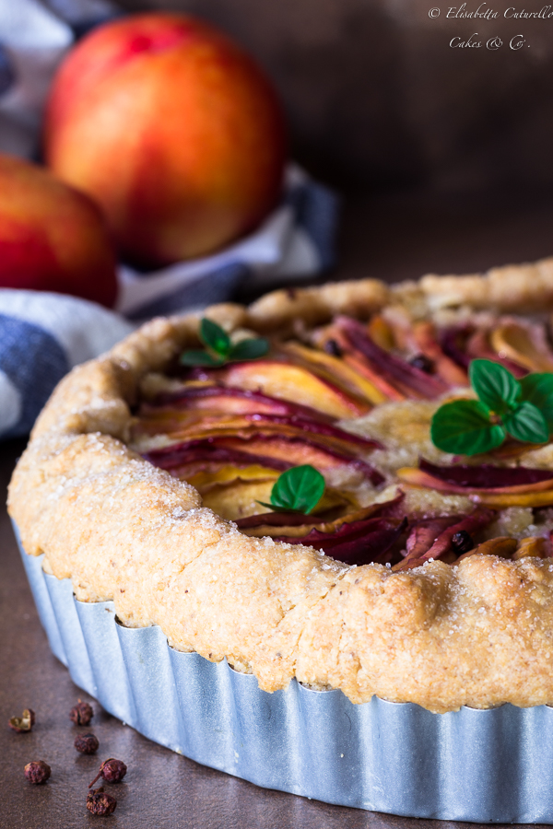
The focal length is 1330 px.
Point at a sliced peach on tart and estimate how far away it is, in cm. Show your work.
Position in the image: (288, 385)
Edges: (194, 370), (370, 407)
Apparent size = sqrt((370 - 194)^2 + (407 - 370)^2) = 180 px
Real size: about 4.1 cm
Depth = focal length * real size / apparent size = 1330 * 4.1 / 180 = 30.3 cm
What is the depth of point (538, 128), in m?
0.535
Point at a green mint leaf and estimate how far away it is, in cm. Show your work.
Position in the image: (465, 428)
Edges: (431, 423), (504, 436)
Apparent size = sqrt((504 - 431)^2 + (436 - 423)^2) = 74 px
Real size: about 1.5 cm
Depth = focal length * real size / apparent size = 1330 * 1.5 / 74 = 27.0 cm
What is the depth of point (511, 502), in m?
0.260
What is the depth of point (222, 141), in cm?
41.8
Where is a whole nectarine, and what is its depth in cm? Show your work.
Position in the image: (168, 135)
Edges: (94, 30), (240, 235)
Apparent size = sqrt((240 - 94)^2 + (235 - 30)^2) = 252 px
Real size: about 7.9 cm
Depth = focal length * real size / apparent size = 1330 * 7.9 / 252 = 41.7 cm
